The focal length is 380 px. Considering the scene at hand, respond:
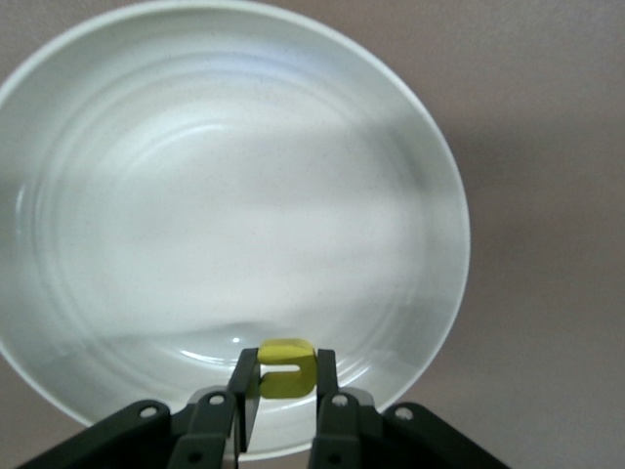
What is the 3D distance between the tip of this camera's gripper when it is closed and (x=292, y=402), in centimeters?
4.1

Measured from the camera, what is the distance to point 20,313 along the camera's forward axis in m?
0.158

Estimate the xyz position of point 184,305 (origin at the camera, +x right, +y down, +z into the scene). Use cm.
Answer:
(-6.1, 3.2, 17.6)

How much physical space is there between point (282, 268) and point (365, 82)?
86 mm

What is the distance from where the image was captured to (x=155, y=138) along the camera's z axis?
14.9 centimetres

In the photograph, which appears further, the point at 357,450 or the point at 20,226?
the point at 20,226

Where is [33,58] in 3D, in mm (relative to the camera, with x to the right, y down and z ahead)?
(-89, -56, 119)

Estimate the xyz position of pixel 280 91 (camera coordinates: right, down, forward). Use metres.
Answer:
(-0.013, -0.055, 0.143)

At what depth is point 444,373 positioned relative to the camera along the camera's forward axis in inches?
8.32

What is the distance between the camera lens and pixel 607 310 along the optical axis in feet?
0.676

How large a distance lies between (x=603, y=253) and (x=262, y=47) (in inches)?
7.62

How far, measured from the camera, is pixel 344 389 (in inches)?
5.36

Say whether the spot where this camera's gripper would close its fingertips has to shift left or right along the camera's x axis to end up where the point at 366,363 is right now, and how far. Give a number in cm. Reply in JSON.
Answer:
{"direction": "right", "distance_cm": 3.7}

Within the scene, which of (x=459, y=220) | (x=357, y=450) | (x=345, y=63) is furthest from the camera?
(x=459, y=220)

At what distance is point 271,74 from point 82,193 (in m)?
0.090

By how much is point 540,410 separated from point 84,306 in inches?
10.18

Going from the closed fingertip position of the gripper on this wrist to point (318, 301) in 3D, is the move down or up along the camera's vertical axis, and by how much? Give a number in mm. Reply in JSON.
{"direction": "up", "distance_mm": 28}

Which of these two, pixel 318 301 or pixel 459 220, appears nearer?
pixel 459 220

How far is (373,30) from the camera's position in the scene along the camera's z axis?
14.9 centimetres

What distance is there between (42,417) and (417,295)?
206 millimetres

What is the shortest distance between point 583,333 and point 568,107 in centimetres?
12.6

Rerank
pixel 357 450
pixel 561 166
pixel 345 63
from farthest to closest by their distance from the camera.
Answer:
pixel 561 166
pixel 345 63
pixel 357 450

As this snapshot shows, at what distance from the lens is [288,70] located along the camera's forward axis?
0.138 meters

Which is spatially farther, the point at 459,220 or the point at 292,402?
the point at 292,402

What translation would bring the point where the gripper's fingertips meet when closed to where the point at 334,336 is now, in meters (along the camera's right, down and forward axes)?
(0.020, -0.010, 0.024)

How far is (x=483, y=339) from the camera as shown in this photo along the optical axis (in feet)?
0.673

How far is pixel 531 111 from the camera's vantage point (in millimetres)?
166
